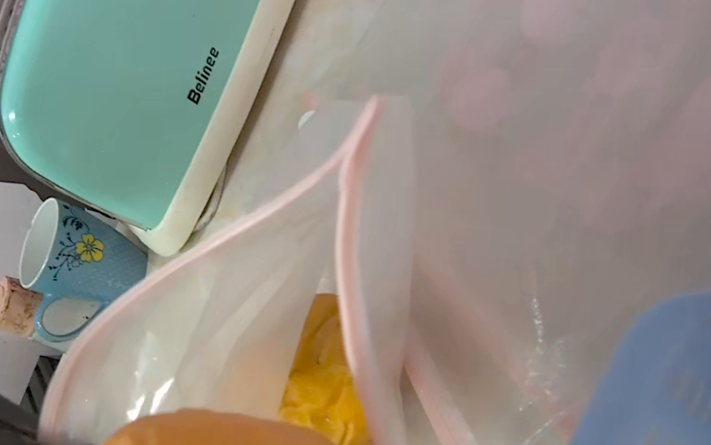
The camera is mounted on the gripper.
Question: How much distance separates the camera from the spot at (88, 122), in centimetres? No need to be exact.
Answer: 34 cm

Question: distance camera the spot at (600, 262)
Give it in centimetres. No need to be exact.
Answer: 24 cm

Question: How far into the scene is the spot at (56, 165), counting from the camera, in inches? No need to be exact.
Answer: 13 in

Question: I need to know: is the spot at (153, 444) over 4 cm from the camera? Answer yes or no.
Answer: yes

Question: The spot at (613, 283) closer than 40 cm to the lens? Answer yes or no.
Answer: yes

